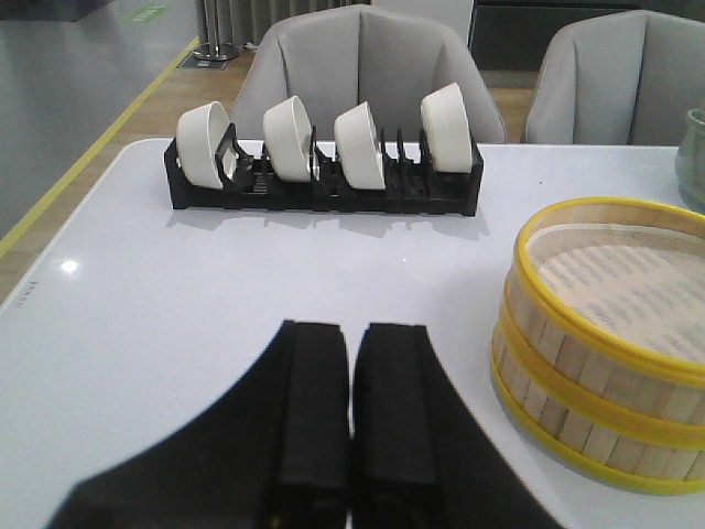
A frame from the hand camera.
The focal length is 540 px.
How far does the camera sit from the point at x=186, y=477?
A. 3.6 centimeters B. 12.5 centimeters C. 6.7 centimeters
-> C.
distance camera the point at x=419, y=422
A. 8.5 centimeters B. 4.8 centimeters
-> A.
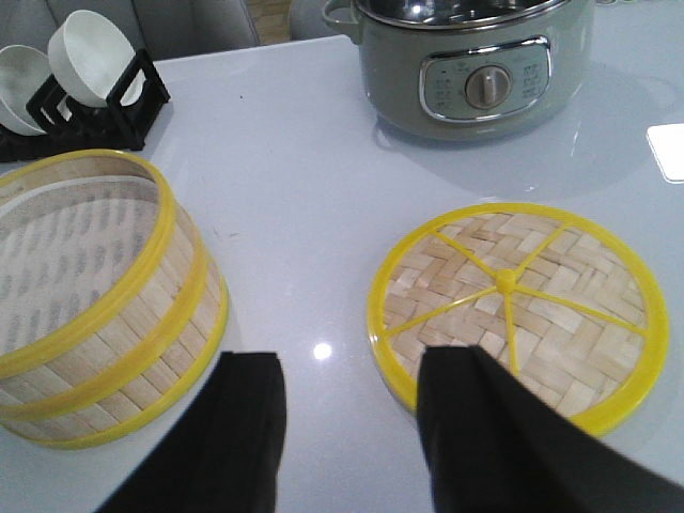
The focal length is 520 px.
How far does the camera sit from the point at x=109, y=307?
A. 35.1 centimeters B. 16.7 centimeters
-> A.
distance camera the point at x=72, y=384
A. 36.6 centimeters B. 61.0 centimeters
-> A.
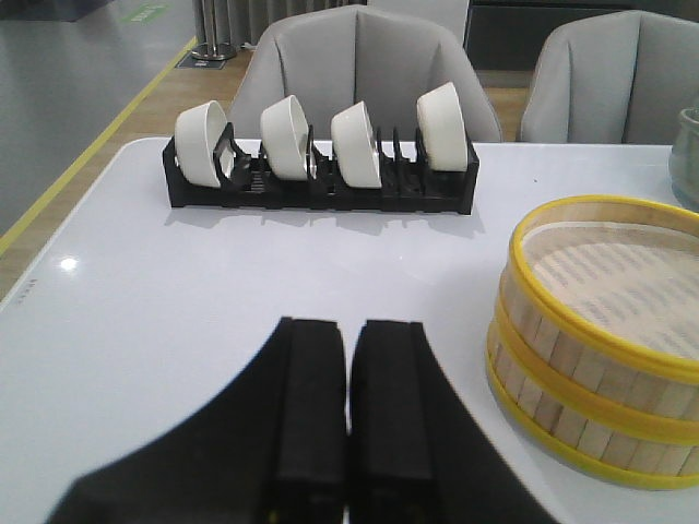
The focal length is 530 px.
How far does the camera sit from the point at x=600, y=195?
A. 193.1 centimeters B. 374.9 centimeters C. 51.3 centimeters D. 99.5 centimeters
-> C.
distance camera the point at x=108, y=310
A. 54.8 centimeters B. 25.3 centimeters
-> A.
